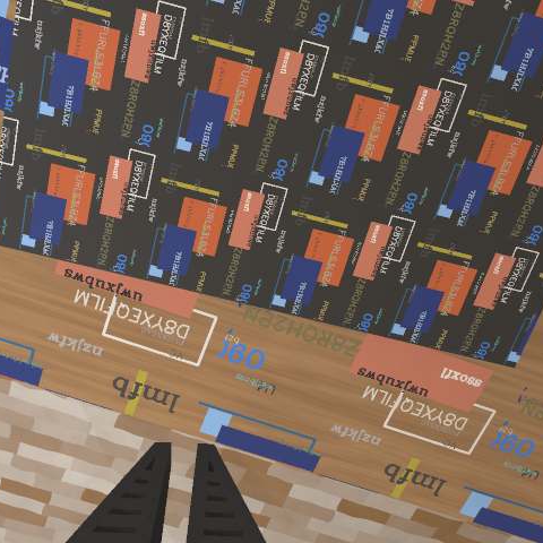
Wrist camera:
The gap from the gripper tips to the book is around one hundred twenty-five millimetres.
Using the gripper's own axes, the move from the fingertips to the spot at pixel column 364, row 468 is eighty-six millimetres right, one hundred eight millimetres down and one hundred twenty-four millimetres forward.
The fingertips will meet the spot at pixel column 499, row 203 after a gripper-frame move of one hundred twenty millimetres right, forty-six millimetres up and ninety-eight millimetres forward.
